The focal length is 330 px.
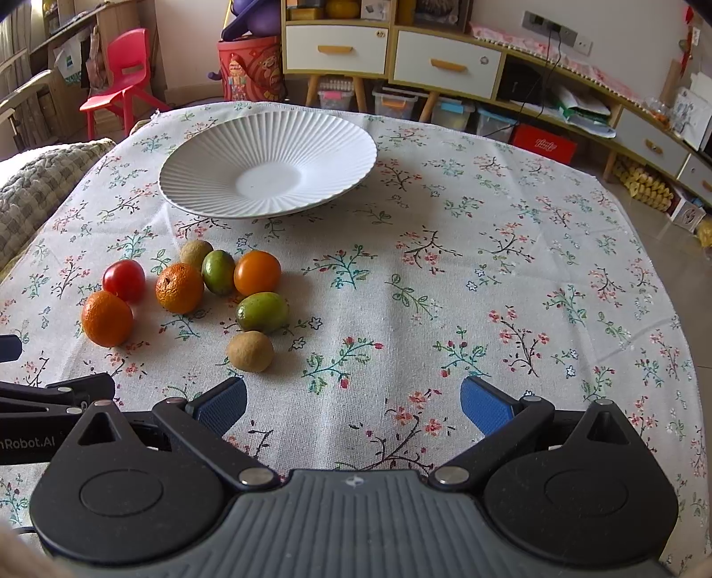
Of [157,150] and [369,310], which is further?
[157,150]

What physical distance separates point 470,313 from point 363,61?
1.10 meters

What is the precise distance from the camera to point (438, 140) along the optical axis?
41.1cm

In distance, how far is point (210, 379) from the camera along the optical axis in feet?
0.62

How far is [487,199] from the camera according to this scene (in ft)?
1.08

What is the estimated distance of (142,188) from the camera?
0.31 metres

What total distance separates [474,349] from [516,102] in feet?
3.90

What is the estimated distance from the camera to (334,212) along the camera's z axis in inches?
11.35

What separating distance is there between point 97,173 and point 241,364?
38.0cm

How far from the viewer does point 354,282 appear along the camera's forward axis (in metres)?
0.24

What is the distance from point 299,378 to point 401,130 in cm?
37.1

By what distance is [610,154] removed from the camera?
0.98 meters

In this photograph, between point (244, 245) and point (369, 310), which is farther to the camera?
point (244, 245)

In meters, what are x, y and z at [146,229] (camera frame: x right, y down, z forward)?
(-0.196, -0.069, 0.265)

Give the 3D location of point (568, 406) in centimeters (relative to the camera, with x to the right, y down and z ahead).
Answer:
(15.1, 7.3, 18.7)

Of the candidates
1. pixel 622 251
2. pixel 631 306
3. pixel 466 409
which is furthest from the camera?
pixel 622 251

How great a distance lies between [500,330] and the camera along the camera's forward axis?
0.23m

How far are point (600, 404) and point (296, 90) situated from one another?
1447 mm

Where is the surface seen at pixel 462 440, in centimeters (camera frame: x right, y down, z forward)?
(6.5, 8.2, 17.7)

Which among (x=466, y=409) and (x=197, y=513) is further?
(x=466, y=409)

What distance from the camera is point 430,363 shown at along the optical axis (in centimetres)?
20.9

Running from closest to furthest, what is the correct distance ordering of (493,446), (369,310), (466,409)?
(493,446), (466,409), (369,310)

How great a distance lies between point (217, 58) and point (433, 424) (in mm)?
1707
